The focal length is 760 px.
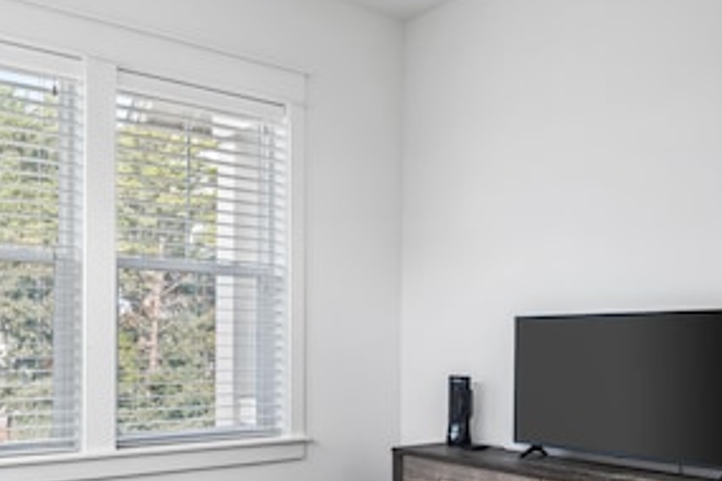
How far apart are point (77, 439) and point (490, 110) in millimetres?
2330

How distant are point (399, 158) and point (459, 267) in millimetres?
696

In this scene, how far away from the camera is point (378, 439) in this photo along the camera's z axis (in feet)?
12.3

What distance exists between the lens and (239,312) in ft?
11.1

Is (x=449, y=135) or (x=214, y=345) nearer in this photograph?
(x=214, y=345)

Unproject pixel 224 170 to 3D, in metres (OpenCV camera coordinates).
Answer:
(-0.62, -0.30, 3.38)

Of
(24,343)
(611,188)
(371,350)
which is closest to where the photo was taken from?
(24,343)

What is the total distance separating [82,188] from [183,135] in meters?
0.55

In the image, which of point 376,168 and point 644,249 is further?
point 376,168

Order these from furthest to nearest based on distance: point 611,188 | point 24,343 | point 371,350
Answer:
1. point 371,350
2. point 611,188
3. point 24,343

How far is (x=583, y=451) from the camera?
9.66 ft

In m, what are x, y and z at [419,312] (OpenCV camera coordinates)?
(0.27, 0.38, 3.85)

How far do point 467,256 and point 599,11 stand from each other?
3.70ft

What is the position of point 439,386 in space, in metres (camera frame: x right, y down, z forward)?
(0.37, 0.72, 3.70)

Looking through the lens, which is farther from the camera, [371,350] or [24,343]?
[371,350]

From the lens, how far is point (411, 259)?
3.93 metres

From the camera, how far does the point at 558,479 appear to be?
108 inches

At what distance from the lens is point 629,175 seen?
10.3 ft

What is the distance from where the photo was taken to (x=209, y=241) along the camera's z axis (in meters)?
3.29

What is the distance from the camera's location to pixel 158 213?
3.12 m

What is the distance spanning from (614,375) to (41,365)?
83.4 inches

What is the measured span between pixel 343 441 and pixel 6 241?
5.97 feet

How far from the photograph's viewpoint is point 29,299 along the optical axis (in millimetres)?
2693
